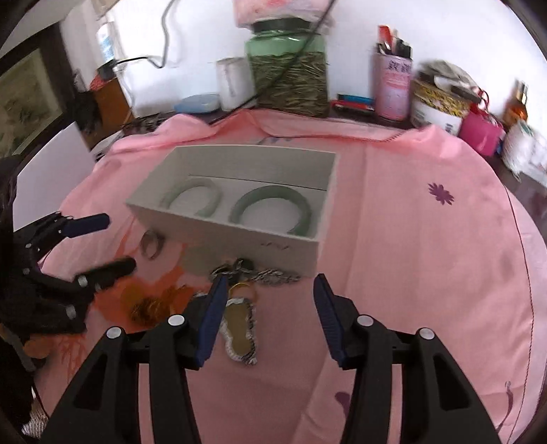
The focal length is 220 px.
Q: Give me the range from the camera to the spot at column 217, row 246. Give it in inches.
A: 6.6 in.
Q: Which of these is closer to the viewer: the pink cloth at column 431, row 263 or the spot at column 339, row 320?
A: The spot at column 339, row 320.
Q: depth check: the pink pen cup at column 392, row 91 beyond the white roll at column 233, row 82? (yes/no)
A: No.
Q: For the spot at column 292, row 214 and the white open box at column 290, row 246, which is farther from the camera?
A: The spot at column 292, row 214.
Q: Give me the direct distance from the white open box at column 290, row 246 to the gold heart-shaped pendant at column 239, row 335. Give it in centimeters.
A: 6.9 cm.
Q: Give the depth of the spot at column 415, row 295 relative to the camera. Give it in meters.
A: 0.127 m.
